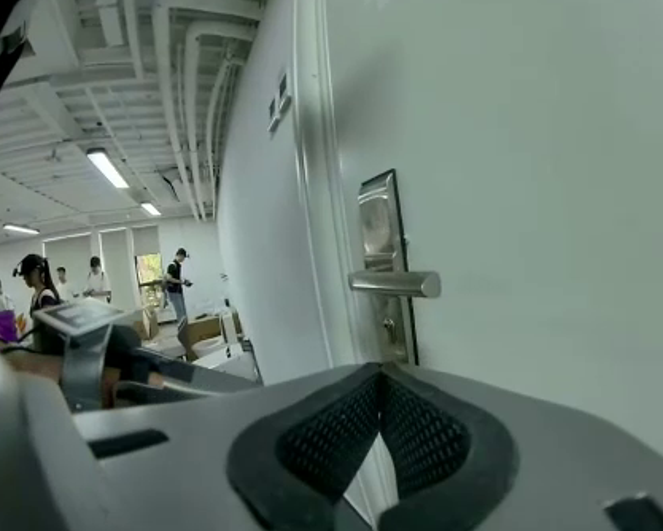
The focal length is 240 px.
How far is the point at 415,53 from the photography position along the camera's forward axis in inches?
7.72

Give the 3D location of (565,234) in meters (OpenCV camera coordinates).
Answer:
(0.159, -0.020, 0.116)

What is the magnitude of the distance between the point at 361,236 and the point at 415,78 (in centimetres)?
21.6

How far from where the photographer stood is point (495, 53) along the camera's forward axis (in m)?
0.125

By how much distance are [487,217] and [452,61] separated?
156mm

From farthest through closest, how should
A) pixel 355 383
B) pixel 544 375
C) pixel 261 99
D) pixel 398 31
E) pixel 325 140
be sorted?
pixel 261 99
pixel 325 140
pixel 398 31
pixel 544 375
pixel 355 383

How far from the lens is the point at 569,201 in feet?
0.358

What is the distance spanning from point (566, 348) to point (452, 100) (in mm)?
238

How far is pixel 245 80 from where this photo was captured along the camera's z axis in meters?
1.146

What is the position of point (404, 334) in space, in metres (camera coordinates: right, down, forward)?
(0.087, 0.086, 0.280)

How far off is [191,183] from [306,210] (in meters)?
3.566

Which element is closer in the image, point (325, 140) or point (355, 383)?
point (355, 383)

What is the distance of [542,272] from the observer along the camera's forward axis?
13.6cm

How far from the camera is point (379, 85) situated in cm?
25.9

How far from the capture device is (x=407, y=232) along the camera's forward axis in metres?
0.263

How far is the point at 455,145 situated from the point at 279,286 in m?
0.762

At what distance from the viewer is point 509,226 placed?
0.509ft

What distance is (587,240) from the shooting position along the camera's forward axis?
103 millimetres

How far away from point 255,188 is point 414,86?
36.13 inches

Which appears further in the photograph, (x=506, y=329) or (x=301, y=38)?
(x=301, y=38)

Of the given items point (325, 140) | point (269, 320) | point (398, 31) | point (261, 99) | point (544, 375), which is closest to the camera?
point (544, 375)

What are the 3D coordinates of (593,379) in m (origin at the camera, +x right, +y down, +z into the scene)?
(0.185, 0.091, 0.103)

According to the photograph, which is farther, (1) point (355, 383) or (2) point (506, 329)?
(2) point (506, 329)
